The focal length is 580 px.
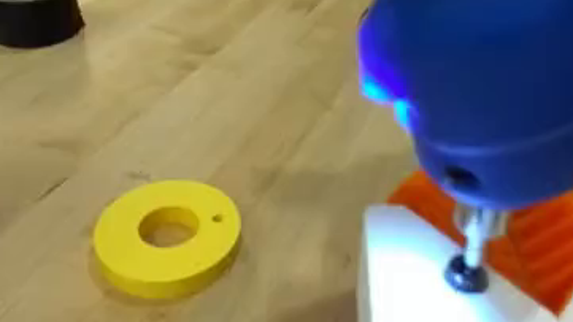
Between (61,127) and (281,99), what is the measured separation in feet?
0.603

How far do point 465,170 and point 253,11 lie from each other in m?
0.591

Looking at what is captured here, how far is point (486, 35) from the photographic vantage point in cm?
9.7

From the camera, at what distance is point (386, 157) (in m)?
0.460

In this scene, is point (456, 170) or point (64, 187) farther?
point (64, 187)

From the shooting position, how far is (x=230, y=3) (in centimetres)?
68.5

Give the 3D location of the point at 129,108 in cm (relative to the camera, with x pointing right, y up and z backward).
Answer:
(-13.4, 4.5, -50.8)

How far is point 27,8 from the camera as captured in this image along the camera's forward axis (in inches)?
22.31

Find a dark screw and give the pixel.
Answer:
(465, 273)

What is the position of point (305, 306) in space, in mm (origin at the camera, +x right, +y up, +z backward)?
(12, -86, -347)

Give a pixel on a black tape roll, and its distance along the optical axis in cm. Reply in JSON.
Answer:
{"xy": [30, 5], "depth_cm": 56.4}

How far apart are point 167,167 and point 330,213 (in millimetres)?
131

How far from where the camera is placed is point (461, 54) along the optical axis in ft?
0.332

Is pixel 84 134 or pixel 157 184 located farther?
pixel 84 134

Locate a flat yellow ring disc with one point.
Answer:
(165, 235)

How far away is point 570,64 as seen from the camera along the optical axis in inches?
3.88

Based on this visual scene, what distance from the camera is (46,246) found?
38.4 cm

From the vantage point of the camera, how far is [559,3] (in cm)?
9.1

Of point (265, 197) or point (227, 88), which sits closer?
point (265, 197)

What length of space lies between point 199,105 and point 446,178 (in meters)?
0.424
